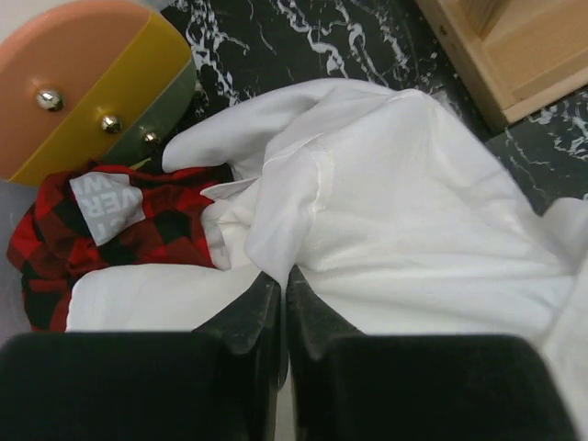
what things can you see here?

white fabric, red-and-black plaid cloth, a striped orange, yellow and green object with metal studs, a wooden object, a dark gripper

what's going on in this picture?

a dark gripper is holding up a piece of white fabric over a dark marbled surface, with a red-and-black plaid cloth and a few other things around it.

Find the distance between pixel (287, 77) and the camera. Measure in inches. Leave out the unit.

18.6

